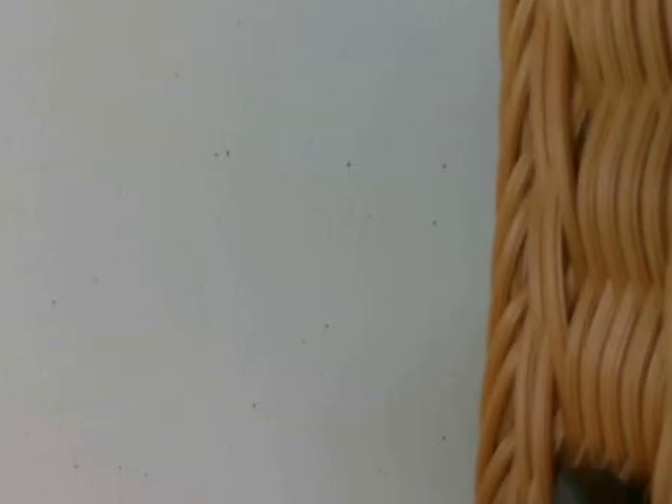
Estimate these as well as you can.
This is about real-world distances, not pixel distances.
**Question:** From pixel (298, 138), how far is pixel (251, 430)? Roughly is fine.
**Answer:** Approximately 0.07 meters

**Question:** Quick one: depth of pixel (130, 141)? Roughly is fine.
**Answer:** Approximately 0.20 meters

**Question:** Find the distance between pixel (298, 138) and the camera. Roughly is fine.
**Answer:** Approximately 0.22 meters

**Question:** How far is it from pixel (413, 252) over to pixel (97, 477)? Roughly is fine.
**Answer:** Approximately 0.10 meters

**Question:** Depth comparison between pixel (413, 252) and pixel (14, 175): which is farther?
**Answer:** Pixel (413, 252)

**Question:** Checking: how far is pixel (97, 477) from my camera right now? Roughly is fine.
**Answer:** Approximately 0.20 meters

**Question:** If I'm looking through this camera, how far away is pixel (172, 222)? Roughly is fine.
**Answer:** Approximately 0.20 meters

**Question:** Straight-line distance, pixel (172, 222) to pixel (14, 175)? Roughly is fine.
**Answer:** Approximately 0.04 meters

